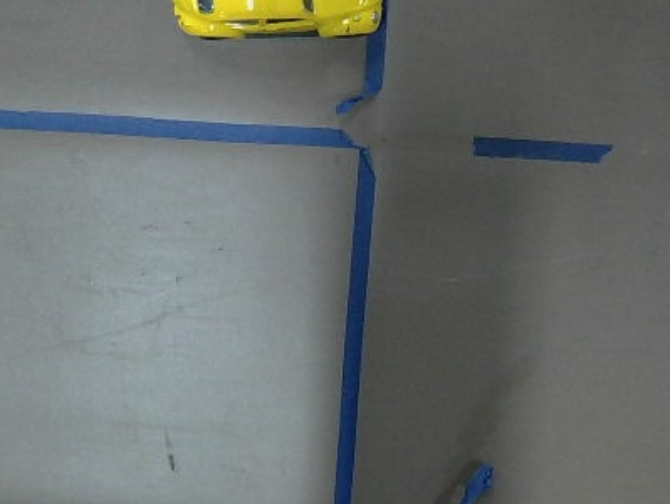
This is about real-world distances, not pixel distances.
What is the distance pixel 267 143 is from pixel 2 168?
14.7 cm

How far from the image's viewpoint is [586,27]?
41.2 cm

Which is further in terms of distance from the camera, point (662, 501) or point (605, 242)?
point (662, 501)

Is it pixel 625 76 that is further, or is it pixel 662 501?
pixel 662 501

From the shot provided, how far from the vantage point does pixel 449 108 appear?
1.378 feet

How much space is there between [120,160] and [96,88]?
40mm

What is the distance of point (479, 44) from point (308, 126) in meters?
0.101

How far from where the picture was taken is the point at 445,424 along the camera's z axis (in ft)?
1.495

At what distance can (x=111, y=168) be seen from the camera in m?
0.424

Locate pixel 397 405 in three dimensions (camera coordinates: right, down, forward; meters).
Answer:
(0.036, 0.089, 0.453)

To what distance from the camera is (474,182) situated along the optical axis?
0.428m

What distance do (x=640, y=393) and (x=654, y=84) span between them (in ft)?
0.573

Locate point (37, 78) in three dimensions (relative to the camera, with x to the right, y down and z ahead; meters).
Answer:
(-0.160, -0.094, 0.414)

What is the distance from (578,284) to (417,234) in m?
0.095

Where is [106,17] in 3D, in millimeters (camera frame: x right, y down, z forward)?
(-121, -124, 408)

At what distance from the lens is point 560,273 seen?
1.437ft

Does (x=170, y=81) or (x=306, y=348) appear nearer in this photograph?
(x=170, y=81)

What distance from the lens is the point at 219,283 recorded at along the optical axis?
0.437 m

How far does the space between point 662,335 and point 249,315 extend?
235 mm

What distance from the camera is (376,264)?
0.436 m

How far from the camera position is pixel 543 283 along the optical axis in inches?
17.29
